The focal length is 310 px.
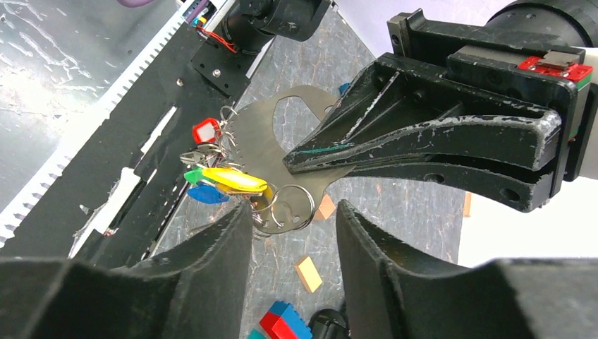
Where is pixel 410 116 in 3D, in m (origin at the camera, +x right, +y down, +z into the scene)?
(0.057, -0.027, 0.153)

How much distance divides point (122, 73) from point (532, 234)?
35.27 inches

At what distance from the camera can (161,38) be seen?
1.248 ft

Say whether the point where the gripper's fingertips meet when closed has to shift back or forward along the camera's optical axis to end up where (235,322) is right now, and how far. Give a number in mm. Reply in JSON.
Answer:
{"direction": "back", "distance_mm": 53}

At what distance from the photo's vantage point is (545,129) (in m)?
0.102

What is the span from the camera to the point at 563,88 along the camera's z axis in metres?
0.098

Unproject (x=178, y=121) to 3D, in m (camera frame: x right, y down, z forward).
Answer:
(-0.149, -0.061, 0.379)

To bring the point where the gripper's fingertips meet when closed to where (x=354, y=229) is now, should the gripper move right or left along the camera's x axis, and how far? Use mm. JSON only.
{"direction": "right", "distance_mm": 21}

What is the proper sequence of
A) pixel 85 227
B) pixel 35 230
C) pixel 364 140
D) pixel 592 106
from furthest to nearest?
pixel 85 227 > pixel 35 230 > pixel 364 140 > pixel 592 106

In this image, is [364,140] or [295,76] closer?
[364,140]

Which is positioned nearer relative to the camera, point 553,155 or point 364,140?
point 553,155

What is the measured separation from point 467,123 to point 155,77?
35.8 cm

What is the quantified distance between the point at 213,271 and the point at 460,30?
146mm

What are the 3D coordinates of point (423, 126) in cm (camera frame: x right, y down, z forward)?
(5.4, -1.9, 13.1)

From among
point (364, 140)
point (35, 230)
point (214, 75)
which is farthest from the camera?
point (214, 75)

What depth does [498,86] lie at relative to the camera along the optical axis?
0.117 metres

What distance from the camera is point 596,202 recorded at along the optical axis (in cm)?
67.5

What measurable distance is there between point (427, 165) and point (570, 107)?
0.056m

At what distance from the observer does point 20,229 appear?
0.274 m

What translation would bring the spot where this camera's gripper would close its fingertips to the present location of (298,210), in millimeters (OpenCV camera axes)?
(2, 5, 14)

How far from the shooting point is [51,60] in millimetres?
305

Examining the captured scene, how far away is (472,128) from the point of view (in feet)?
0.387

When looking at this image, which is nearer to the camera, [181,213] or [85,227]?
[85,227]

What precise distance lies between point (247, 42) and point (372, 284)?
16.44 inches

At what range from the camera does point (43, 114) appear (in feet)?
0.968

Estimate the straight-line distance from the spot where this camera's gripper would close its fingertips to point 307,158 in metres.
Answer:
0.031
